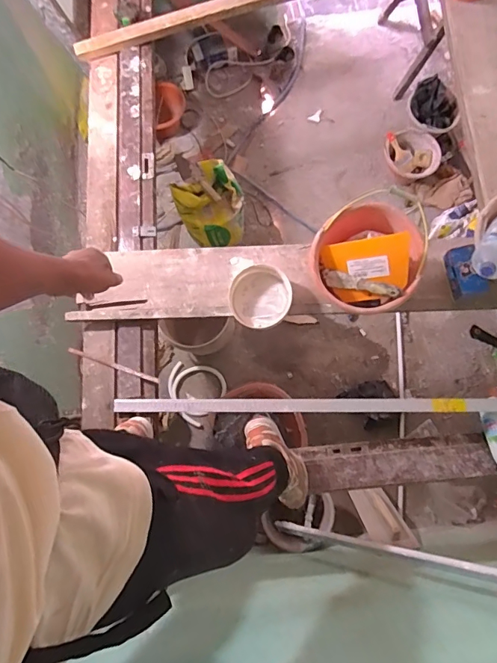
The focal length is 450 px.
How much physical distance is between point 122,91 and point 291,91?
1123 millimetres

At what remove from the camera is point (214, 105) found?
232.7 cm

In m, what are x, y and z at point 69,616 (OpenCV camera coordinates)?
(-0.163, 0.261, 0.411)

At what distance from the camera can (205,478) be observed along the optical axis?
68.7 centimetres

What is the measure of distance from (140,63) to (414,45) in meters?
1.558

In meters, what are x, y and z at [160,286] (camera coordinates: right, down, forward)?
(-0.258, -0.132, 1.317)

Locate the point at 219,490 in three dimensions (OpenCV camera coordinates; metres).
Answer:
(-0.046, 0.252, 0.705)

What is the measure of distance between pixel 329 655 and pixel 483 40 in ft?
5.877

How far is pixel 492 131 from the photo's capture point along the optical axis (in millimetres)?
1378

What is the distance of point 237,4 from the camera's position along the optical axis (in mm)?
1497

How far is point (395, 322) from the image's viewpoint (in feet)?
6.707

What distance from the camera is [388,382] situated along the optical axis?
2.006 m

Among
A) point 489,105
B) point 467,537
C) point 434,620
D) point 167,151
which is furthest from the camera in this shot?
point 167,151

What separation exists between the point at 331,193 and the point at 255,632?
1.937m

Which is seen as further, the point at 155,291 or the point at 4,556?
the point at 155,291

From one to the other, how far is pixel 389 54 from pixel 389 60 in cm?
3.5

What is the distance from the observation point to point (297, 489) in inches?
46.84

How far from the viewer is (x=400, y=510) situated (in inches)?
71.90

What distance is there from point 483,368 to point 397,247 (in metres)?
1.207

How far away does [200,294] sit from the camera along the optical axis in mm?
1313

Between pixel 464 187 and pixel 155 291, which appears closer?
pixel 155 291

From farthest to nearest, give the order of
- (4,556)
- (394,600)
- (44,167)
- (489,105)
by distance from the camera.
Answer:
(44,167)
(489,105)
(394,600)
(4,556)

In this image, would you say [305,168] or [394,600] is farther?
[305,168]
